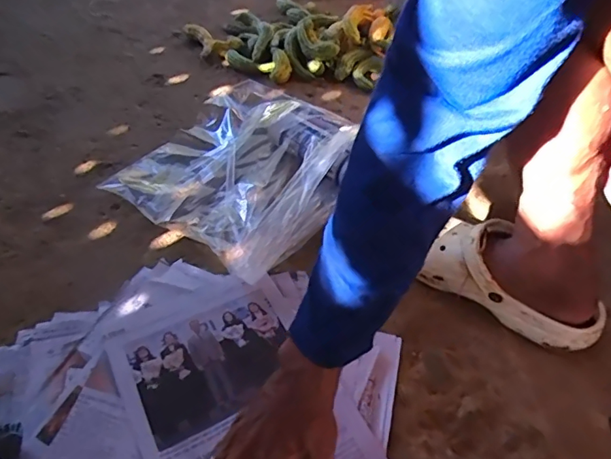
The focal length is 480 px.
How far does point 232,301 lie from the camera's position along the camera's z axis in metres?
0.567

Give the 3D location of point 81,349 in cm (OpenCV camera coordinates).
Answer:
(-24.7, 13.1, 51.3)

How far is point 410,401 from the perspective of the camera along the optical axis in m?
0.517

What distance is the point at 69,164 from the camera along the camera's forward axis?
2.387 ft

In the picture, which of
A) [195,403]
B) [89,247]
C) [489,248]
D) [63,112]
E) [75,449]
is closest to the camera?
[75,449]

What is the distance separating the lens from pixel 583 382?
54.2cm

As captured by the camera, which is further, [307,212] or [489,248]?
[307,212]

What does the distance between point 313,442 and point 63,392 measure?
27.2 cm

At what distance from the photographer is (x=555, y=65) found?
1.017 feet

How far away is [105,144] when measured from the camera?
76.3 centimetres

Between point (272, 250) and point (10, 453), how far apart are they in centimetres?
32.8

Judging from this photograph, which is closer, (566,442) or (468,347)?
(566,442)

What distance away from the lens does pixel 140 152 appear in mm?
769

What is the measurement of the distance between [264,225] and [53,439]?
12.29 inches

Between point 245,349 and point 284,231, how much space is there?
151mm

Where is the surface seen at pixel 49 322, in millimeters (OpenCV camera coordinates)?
(-294, 105, 532)

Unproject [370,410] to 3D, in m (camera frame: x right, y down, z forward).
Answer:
(0.062, 0.181, 0.496)

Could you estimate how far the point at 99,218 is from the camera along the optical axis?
2.143ft

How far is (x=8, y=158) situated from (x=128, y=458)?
53.8cm

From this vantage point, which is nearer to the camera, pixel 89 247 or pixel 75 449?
pixel 75 449

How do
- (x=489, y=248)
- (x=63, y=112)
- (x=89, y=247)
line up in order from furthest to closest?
(x=63, y=112), (x=89, y=247), (x=489, y=248)

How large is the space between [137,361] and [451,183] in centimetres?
37.0

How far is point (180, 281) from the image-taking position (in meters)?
0.581
